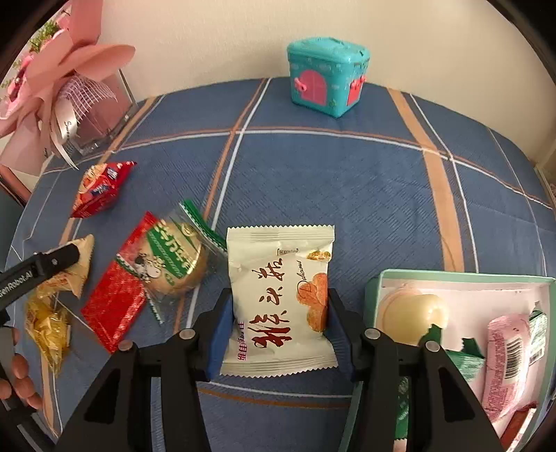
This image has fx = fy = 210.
<question>Is the white packet at (280, 299) further back in the scene than the point at (232, 71)? Yes or no?</question>
<answer>No</answer>
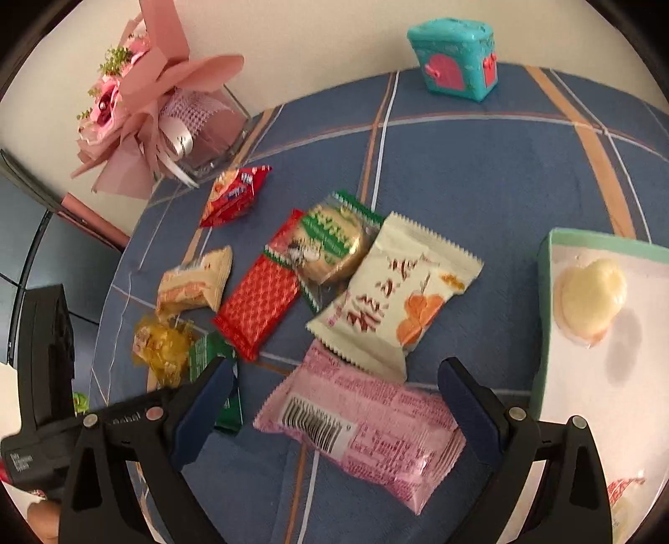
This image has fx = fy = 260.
<question>Is the point at (291, 471) further back in the scene than the pink packet at (363, 427)? Yes or no?</question>
<answer>Yes</answer>
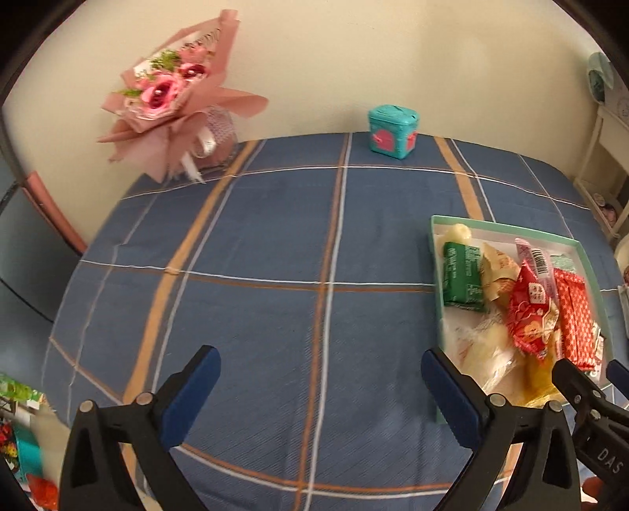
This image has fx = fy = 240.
<question>Is the pink bouquet at (177, 98) further back in the scene than the point at (221, 197)? Yes or no?</question>
<answer>No</answer>
